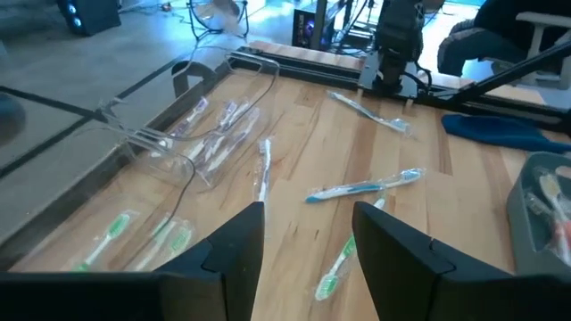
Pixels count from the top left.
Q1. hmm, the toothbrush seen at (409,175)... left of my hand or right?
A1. It's right for the toothbrush seen at (409,175).

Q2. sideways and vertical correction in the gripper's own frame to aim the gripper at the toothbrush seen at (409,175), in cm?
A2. Shift 18.2 cm right and 11.9 cm down.

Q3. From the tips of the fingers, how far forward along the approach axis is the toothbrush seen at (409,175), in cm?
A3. Still 32.8 cm.

